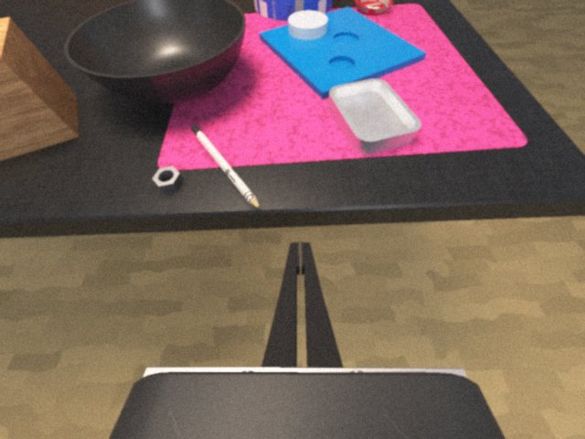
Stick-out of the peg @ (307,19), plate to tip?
12 millimeters
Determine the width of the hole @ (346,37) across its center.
33 millimeters
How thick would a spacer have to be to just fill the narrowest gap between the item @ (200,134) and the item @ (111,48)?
27 millimeters
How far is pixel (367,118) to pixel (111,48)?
291 millimeters
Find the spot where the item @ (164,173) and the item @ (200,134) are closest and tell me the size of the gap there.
32 millimeters
